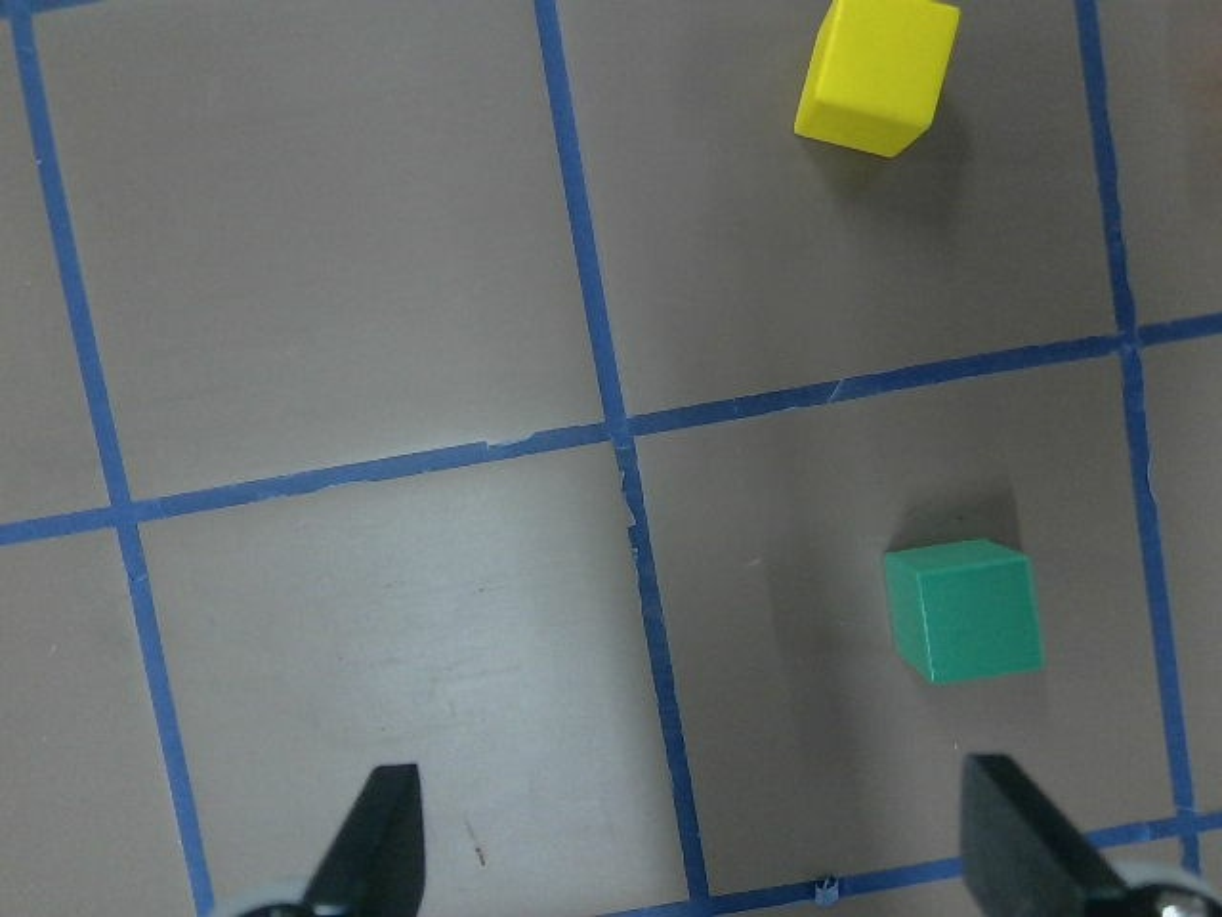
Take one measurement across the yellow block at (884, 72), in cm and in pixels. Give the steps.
Real size ≈ 5.2 cm
Opposite edges: (813, 54), (939, 86)
Size in pixels = √((939 − 813)² + (86 − 54)²) = 130 px
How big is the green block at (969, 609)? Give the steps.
Real size ≈ 6.3 cm
Opposite edges: (891, 621), (1035, 600)
Size in pixels = √((1035 − 891)² + (621 − 600)²) = 146 px
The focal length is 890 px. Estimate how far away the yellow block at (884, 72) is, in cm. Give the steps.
Distance from the camera = focal length × real size ÷ size in pixels = 890 × 5.2 ÷ 130 = 35.6 cm
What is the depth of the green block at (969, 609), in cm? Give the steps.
Distance from the camera = focal length × real size ÷ size in pixels = 890 × 6.3 ÷ 146 = 38.4 cm
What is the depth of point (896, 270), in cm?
40.8
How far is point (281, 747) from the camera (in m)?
0.425
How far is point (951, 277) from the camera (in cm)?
40.9
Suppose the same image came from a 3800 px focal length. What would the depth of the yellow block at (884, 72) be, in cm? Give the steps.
Distance from the camera = focal length × real size ÷ size in pixels = 3800 × 5.2 ÷ 130 = 152.0 cm
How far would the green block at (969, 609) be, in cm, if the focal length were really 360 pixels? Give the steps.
Distance from the camera = focal length × real size ÷ size in pixels = 360 × 6.3 ÷ 146 = 15.5 cm
